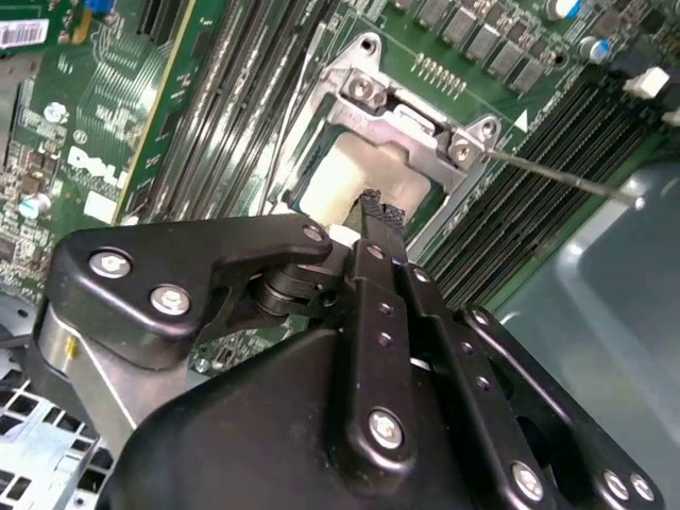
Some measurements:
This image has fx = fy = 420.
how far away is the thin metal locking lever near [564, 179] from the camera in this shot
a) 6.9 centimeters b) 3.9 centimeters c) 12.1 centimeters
c
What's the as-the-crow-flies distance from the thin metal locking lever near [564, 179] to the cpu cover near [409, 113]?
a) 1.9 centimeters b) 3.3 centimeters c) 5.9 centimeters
c
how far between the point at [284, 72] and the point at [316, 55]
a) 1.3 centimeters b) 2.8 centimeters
a
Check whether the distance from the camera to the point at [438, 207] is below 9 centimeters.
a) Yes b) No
b
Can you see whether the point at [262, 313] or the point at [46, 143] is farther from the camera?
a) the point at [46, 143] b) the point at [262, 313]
a
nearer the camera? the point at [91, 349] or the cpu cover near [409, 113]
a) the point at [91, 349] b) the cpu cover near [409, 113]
a
